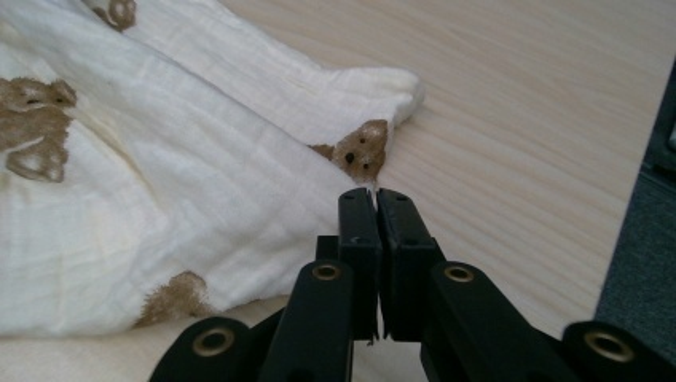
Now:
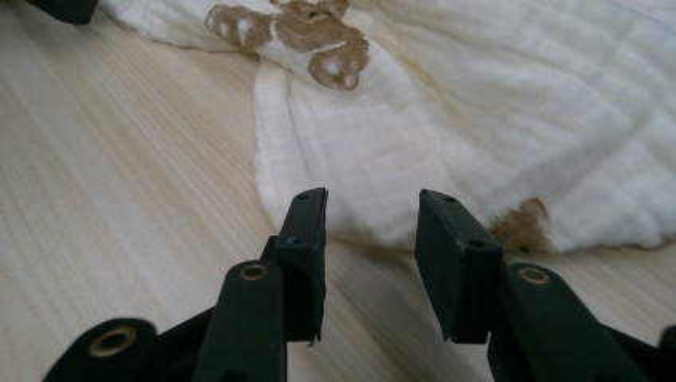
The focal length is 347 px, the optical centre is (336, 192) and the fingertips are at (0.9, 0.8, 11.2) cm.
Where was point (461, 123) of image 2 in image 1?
[158, 202]
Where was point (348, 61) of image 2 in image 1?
[48, 156]
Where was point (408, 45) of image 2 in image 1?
[120, 127]
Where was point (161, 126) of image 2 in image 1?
out of view
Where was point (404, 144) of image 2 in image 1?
[106, 229]
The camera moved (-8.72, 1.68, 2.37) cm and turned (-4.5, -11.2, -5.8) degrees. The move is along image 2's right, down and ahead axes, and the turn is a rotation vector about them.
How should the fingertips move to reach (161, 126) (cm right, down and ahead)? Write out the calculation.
Match in image 1: out of view, so can't triangulate
Estimated depth: about 15.1 cm
Right of the camera = (x - centre x) * depth / focal length = (161 - 336) * 15.1 / 347 = -7.6 cm
Down from the camera = (y - centre y) * depth / focal length = (126 - 192) * 15.1 / 347 = -2.9 cm
Offset = (right, down, depth) - fingertips = (-7.6, -2.9, 15.1) - (0.9, 0.8, 11.2) = (-8.5, -3.7, 3.9) cm
Between the fingers? no
